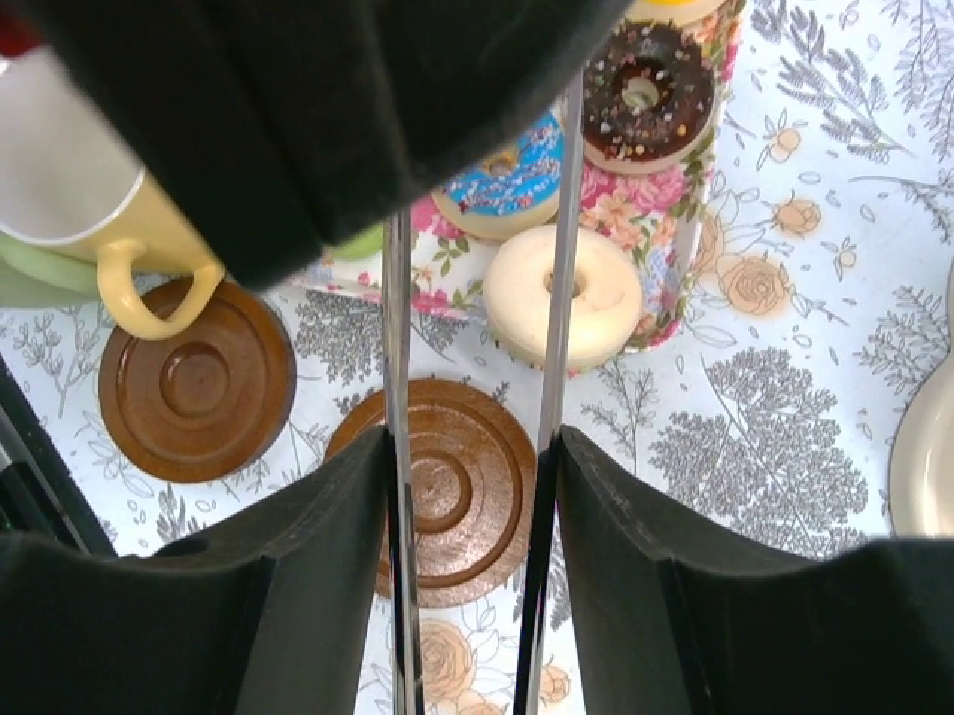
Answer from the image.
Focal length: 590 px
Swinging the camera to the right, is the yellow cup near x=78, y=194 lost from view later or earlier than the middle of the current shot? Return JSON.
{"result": "earlier"}
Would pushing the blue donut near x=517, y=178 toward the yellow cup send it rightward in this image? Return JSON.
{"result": "no"}
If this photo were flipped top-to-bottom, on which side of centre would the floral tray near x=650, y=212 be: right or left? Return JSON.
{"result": "right"}
